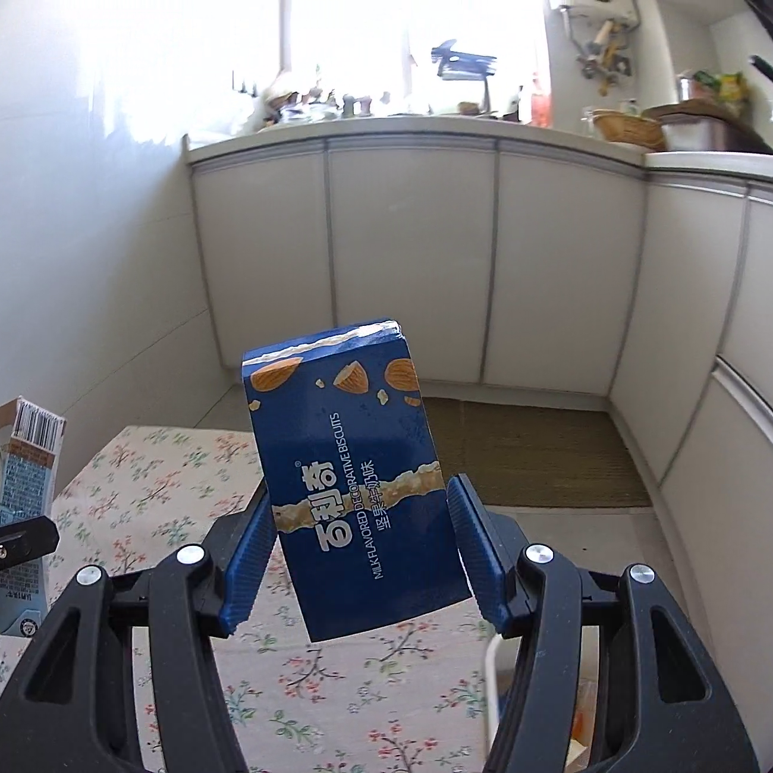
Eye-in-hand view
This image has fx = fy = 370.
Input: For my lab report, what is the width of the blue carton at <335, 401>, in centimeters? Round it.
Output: A grasp on the blue carton at <335, 401> requires a jaw opening of about 5 cm.
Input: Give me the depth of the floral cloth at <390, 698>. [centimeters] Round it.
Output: The floral cloth at <390, 698> has a depth from the camera of 23 cm.
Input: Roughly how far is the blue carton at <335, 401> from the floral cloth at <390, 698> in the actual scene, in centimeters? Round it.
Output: Between the blue carton at <335, 401> and the floral cloth at <390, 698>, the distance is 28 cm.
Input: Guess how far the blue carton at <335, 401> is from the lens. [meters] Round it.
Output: The range from the camera to the blue carton at <335, 401> is 0.12 m.
